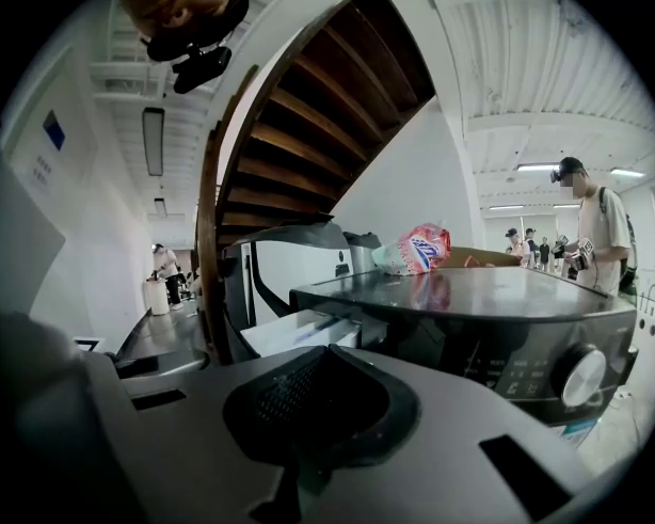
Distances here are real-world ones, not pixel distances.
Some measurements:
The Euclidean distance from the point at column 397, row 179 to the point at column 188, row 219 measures 5.8 m.
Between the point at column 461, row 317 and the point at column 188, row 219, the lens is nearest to the point at column 461, row 317.
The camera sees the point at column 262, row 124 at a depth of 0.9 m.
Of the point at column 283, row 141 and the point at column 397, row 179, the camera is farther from the point at column 397, row 179.
